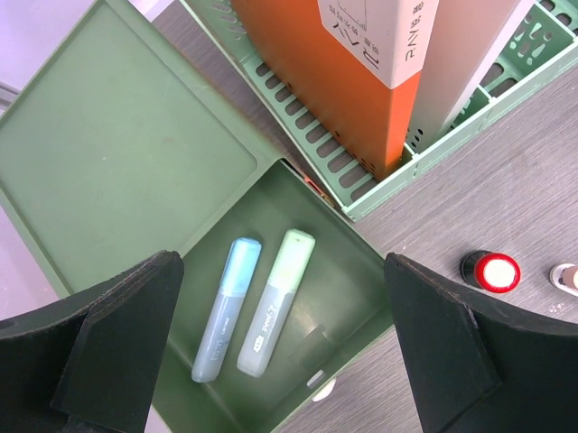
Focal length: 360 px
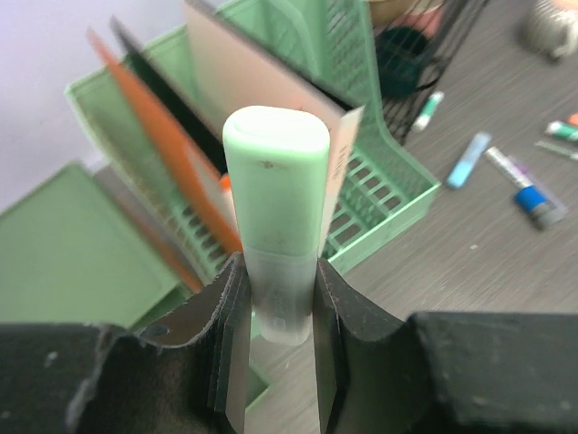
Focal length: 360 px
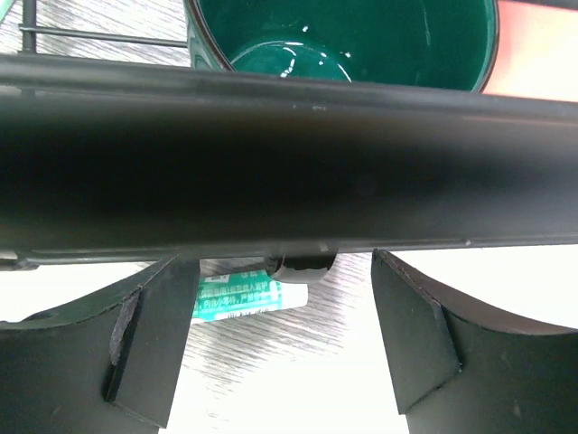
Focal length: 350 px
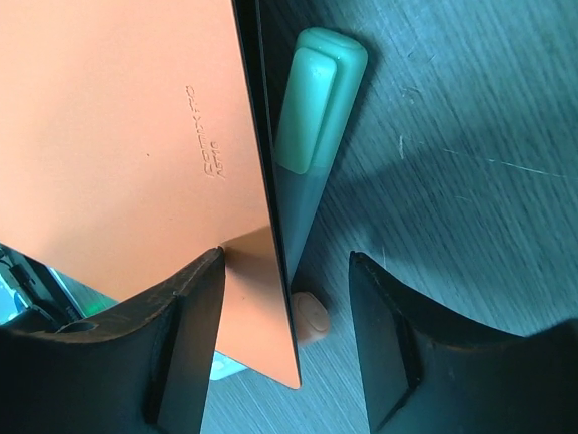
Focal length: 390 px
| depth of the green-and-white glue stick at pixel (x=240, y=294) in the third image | 15.3 cm |
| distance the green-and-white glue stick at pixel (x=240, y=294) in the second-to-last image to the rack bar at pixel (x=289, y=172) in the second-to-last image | 9.2 cm |
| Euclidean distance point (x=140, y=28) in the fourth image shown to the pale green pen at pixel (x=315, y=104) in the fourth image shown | 5.7 cm |
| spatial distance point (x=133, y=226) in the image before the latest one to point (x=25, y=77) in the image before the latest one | 3.3 cm |
